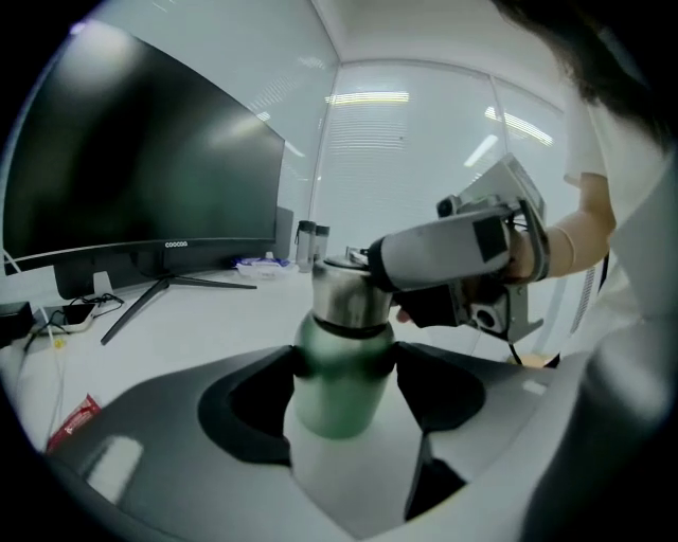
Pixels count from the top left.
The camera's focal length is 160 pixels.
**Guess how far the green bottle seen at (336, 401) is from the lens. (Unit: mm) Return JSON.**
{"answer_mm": 68}

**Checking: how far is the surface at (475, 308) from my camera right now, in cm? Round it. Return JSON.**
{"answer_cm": 11}

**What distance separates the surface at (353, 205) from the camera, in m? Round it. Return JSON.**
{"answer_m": 0.88}

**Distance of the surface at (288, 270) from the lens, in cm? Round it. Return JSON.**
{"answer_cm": 50}

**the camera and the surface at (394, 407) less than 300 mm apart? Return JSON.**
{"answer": true}

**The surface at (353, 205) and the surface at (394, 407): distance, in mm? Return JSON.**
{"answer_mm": 909}

